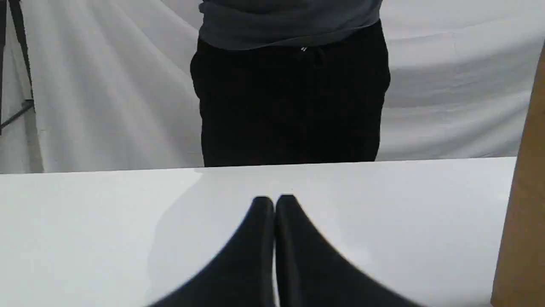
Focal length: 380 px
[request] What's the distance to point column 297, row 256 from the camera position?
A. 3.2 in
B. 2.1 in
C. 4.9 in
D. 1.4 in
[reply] A
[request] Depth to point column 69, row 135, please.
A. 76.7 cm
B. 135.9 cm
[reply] B
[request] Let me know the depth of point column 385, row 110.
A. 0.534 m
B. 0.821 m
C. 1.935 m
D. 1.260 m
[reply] D
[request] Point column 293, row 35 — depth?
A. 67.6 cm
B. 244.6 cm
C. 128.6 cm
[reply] A
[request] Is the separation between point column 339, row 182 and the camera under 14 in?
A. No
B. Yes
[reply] A
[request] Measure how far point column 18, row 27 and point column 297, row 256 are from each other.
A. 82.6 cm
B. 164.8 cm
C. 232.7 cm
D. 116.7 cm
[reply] B
